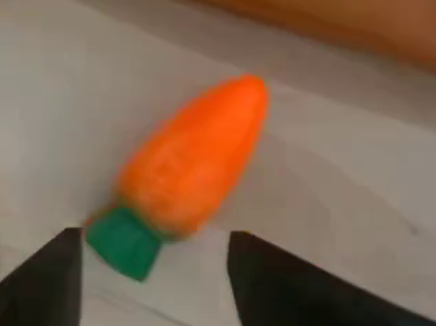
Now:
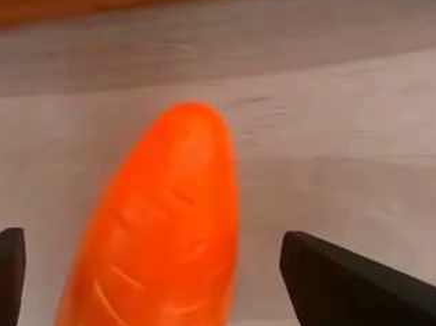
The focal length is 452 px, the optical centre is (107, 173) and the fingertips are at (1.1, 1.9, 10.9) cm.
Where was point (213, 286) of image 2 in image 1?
[229, 169]
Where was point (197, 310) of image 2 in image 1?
[216, 180]
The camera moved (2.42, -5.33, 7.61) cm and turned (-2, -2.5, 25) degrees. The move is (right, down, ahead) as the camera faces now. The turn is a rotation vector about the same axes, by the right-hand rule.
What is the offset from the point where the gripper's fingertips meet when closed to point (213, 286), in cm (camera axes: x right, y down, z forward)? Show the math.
Match in image 1: (229, 169)
Lens distortion: small
Corrected for the turn = (229, 169) rotated by (2, 2.5, -25) degrees = (233, 97)
Disparity in y = 97 - 286 = -189 px
Pixels from centre = 97 - 173 = -76 px
Depth = (focal length * move down - pixels from centre * move ahead) / disparity = (452 * (-5.33) - (-76) * 7.61) / (-189) = (-2409.16 - (-578.36)) / (-189) = -1830.8 / (-189) = 9.7 cm
Right of the camera = (x - centre x) * depth / focal length = (213 - 107) * 9.7 / 452 = 2.3 cm
Down from the camera = (y - centre y) * depth / focal length = (286 - 173) * 9.7 / 452 = 2.4 cm
Offset = (right, down, depth) - fingertips = (2.3, 2.4, 9.7) - (1.1, 1.9, 10.9) = (1.2, 0.5, -1.2) cm
Between the fingers? yes
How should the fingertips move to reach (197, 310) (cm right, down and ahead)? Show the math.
Match in image 1: (216, 180)
Lens distortion: small
Corrected for the turn = (216, 180) rotated by (2, 2.5, -25) degrees = (226, 113)
Disparity in y = 113 - 310 = -197 px
Pixels from centre = 113 - 173 = -60 px
Depth = (focal length * move down - pixels from centre * move ahead) / disparity = (452 * (-5.33) - (-60) * 7.61) / (-197) = (-2409.16 - (-456.6)) / (-197) = -1952.56 / (-197) = 9.9 cm
Right of the camera = (x - centre x) * depth / focal length = (197 - 107) * 9.9 / 452 = 2.0 cm
Down from the camera = (y - centre y) * depth / focal length = (310 - 173) * 9.9 / 452 = 3.0 cm
Offset = (right, down, depth) - fingertips = (2.0, 3.0, 9.9) - (1.1, 1.9, 10.9) = (0.9, 1.1, -1.0) cm
Between the fingers? yes
